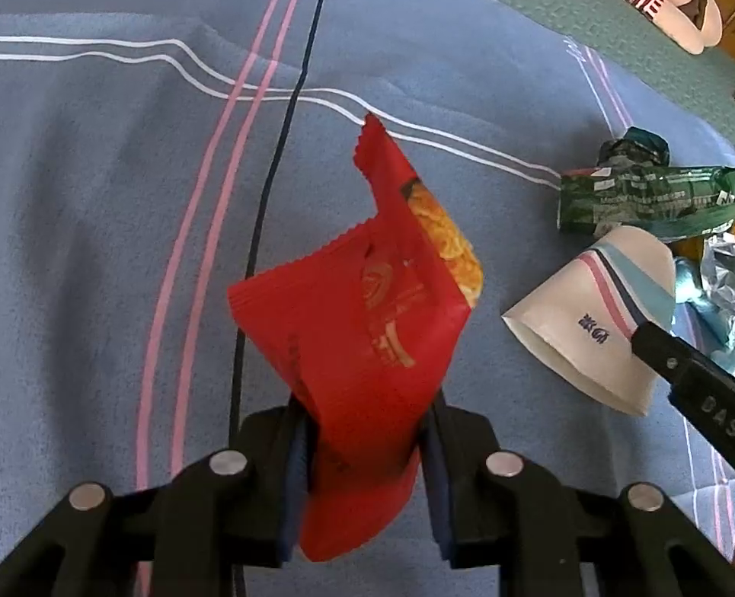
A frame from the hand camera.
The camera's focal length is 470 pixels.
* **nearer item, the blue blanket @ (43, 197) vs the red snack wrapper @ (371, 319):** the red snack wrapper
